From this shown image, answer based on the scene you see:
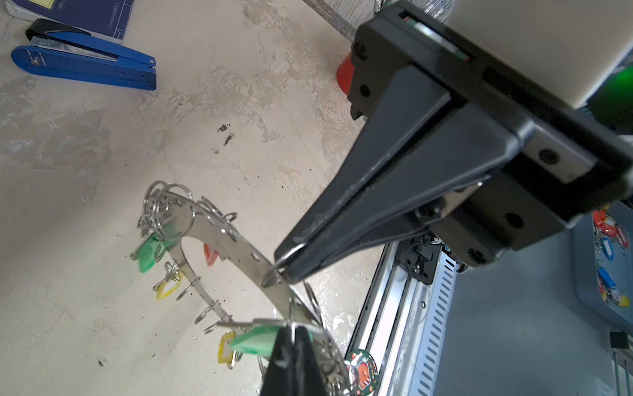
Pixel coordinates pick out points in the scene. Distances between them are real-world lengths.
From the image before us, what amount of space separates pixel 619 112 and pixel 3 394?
0.492 metres

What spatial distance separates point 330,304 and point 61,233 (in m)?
0.332

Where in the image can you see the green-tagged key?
(254,337)

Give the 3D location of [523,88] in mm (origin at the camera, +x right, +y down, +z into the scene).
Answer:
(70, -35, 102)

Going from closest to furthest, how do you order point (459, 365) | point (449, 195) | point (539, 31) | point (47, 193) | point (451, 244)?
1. point (539, 31)
2. point (449, 195)
3. point (451, 244)
4. point (47, 193)
5. point (459, 365)

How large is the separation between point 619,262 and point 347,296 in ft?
2.262

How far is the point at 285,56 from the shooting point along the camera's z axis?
1.675 ft

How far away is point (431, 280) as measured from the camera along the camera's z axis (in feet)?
1.595

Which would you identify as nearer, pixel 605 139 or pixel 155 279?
pixel 605 139

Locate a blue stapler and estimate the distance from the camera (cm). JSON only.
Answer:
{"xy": [85, 63], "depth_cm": 32.4}

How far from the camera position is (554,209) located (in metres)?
0.107

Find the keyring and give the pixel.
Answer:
(228, 239)

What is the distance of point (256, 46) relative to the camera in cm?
48.8

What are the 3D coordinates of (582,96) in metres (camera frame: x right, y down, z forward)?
(0.083, -0.030, 0.096)

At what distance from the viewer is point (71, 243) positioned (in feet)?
0.953

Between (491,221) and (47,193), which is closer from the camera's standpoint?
(491,221)

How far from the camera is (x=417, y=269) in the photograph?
478 mm

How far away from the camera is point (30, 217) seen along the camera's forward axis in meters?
0.280

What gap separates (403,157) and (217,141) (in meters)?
0.357

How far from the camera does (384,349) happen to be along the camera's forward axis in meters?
0.424
